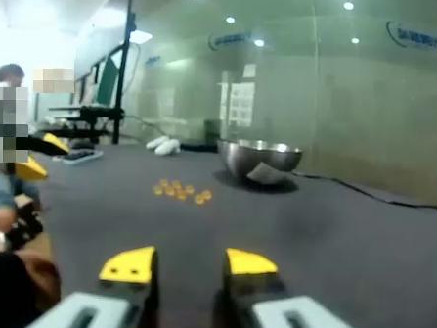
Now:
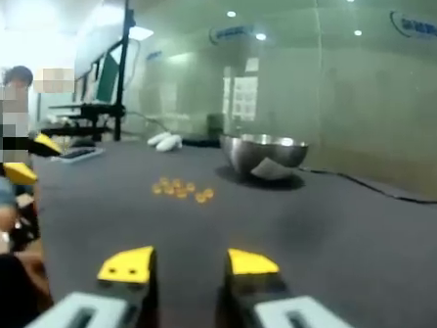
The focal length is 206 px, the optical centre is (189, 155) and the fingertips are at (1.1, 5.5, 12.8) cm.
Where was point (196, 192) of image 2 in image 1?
[195, 194]
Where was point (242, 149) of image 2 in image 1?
[239, 154]
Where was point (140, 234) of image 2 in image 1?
[141, 235]
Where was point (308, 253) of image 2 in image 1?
[304, 254]
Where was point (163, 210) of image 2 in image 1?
[163, 211]
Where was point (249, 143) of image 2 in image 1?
[246, 148]
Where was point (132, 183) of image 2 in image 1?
[132, 185]
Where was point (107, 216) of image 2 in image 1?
[112, 216]
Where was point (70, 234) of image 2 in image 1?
[74, 234]
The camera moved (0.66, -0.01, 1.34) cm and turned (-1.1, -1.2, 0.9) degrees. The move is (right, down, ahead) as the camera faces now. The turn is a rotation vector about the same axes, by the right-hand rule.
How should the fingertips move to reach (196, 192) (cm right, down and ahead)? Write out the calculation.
Same point in image 1: (195, 194)
Lens distortion: small
With the camera's turn undone = (195, 194) rotated by (1.1, 1.2, -0.9) degrees = (200, 190)
Shift in x = 200 − 196 = 4 px, too small to triangulate
Depth by eye ≈ 34.0 cm
Right of the camera = (x − centre x) × depth ÷ focal length = (196 − 189) × 34.0 ÷ 206 = 1.2 cm
Down from the camera = (y − centre y) × depth ÷ focal length = (192 − 155) × 34.0 ÷ 206 = 6.1 cm
From the fingertips = (right, down, depth) − fingertips = (1.2, 6.1, 34.0) − (1.1, 5.5, 12.8) = (0.1, 0.6, 21.2) cm
Between the fingers? no
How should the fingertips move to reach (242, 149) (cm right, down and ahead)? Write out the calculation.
Same point in image 1: (239, 154)
Lens distortion: small
With the camera's turn undone = (239, 154) rotated by (1.1, 1.2, -0.9) degrees = (244, 149)
Shift in x = 244 − 242 = 2 px, too small to triangulate
Depth by eye ≈ 36.6 cm
Right of the camera ≈ 9.7 cm
Down from the camera ≈ -1.2 cm
From the fingertips = (right, down, depth) − fingertips = (9.7, -1.2, 36.6) − (1.1, 5.5, 12.8) = (8.6, -6.7, 23.8) cm
Between the fingers? no
